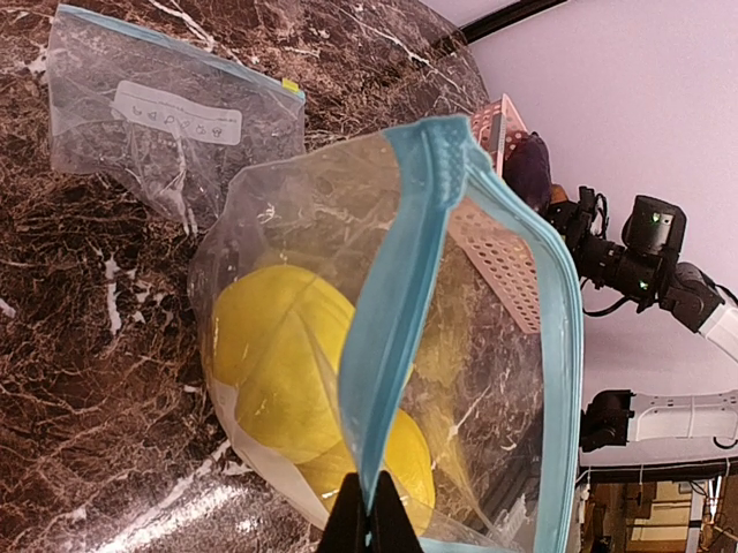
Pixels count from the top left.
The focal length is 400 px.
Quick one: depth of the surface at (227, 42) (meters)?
0.253 meters
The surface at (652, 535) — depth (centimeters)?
319.7 centimeters
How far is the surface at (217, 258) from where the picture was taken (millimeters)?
225 millimeters
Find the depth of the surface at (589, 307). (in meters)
0.684 meters
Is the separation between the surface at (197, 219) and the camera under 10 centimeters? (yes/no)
no
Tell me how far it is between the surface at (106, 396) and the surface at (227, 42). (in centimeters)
25.6 centimeters
